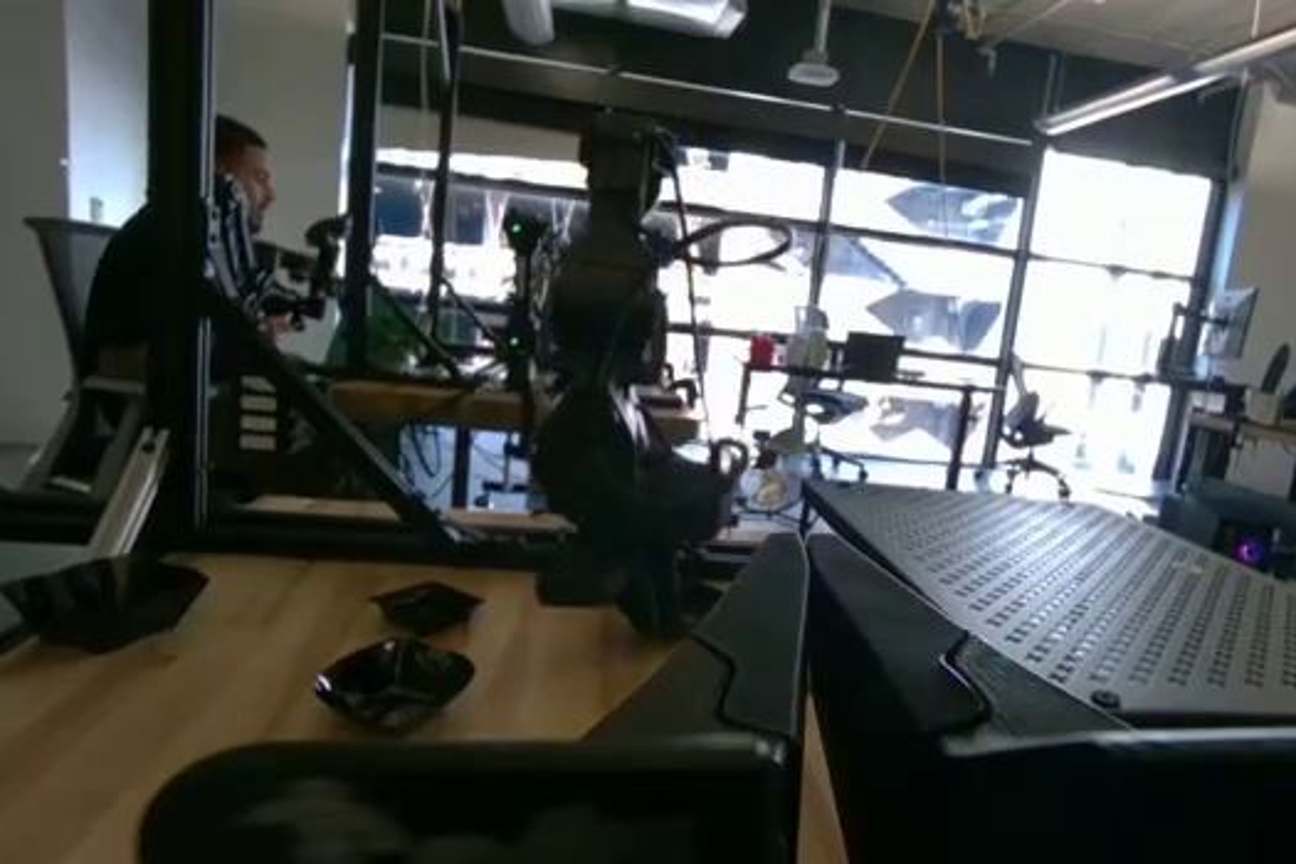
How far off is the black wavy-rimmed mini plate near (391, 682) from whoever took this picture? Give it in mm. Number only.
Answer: 478
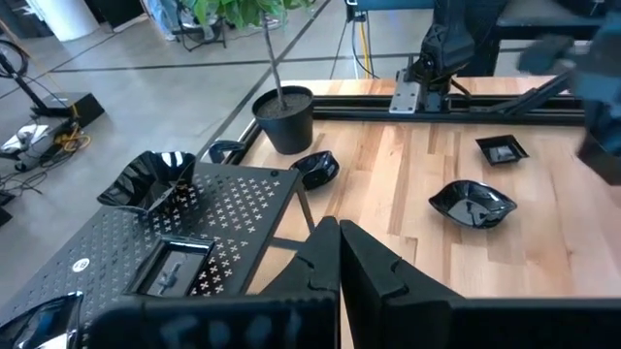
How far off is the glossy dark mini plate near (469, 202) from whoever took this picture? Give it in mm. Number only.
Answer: 445
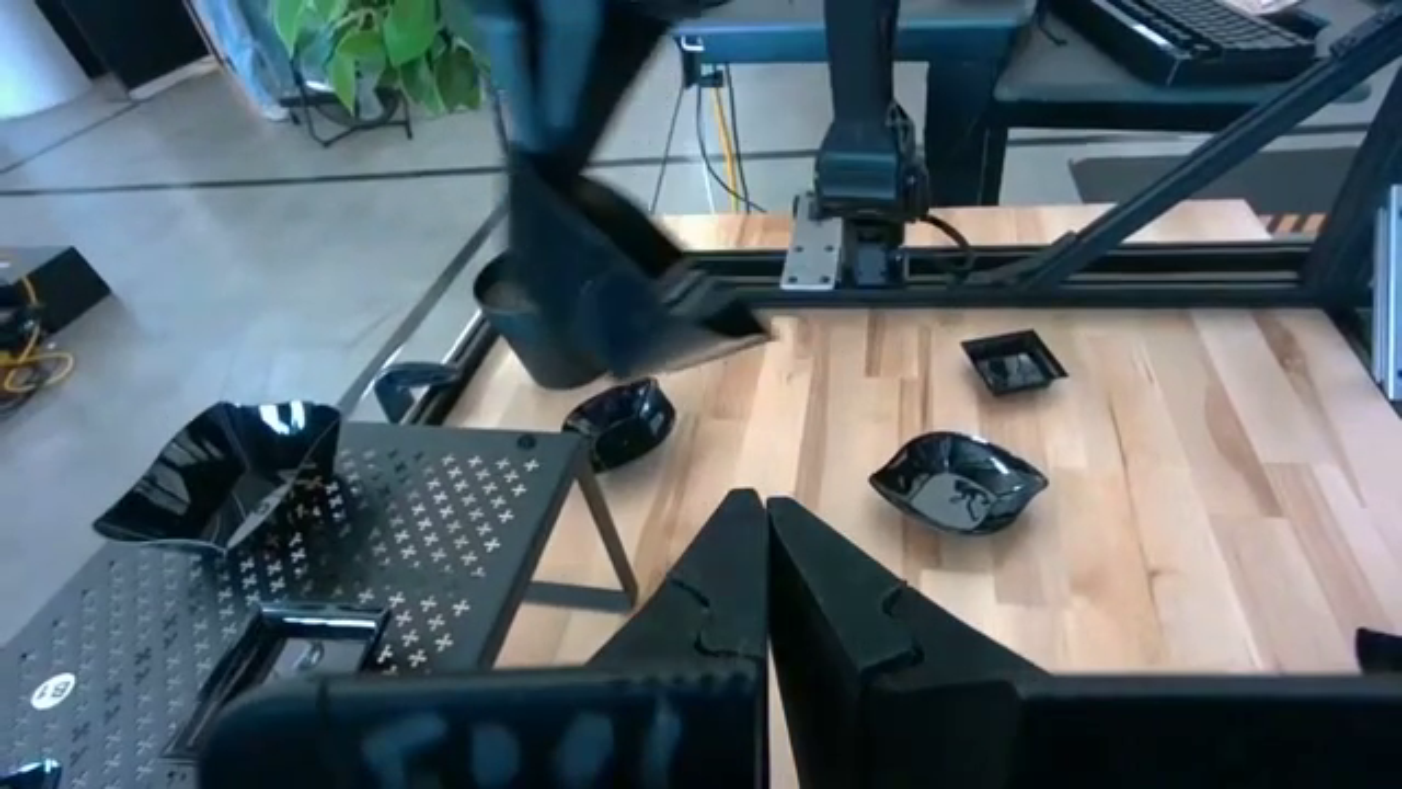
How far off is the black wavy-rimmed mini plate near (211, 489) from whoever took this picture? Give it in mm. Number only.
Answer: 341
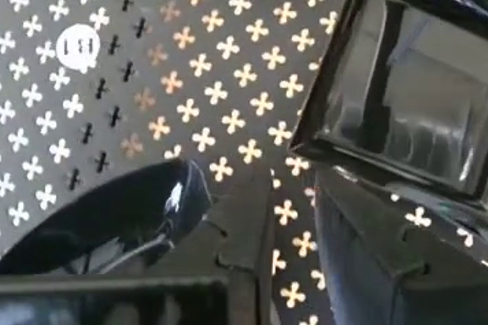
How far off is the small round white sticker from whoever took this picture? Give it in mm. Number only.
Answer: 155
